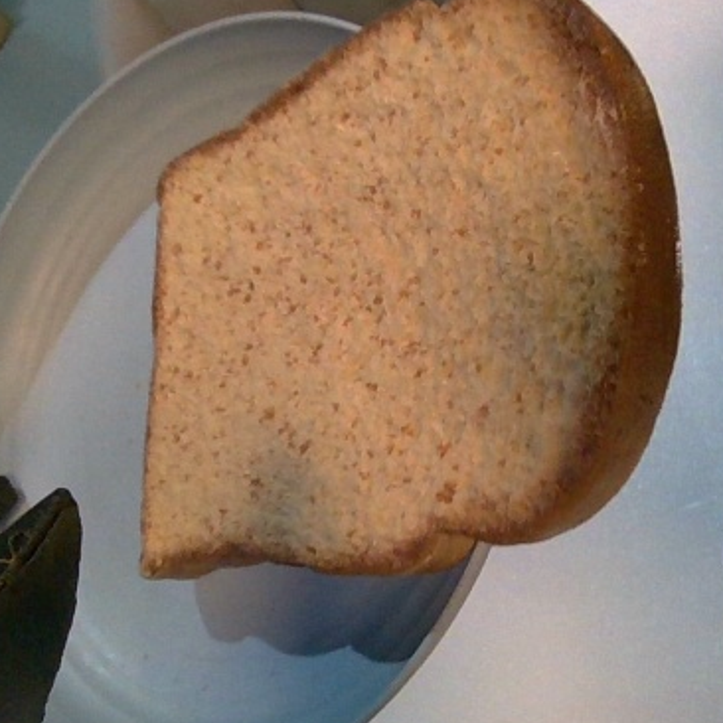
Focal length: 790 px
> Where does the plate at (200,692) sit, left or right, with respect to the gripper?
Aligning the TCP with the plate requires a shift to the left.
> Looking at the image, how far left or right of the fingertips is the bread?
In the left-right direction, the bread is displaced from the claw by 0.7 cm right.
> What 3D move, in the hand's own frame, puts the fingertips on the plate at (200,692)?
Measured from the fingertips in the gripper's frame, the plate at (200,692) lies 4.3 cm left, 10.4 cm down and 5.1 cm forward.
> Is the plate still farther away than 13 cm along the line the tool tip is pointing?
no
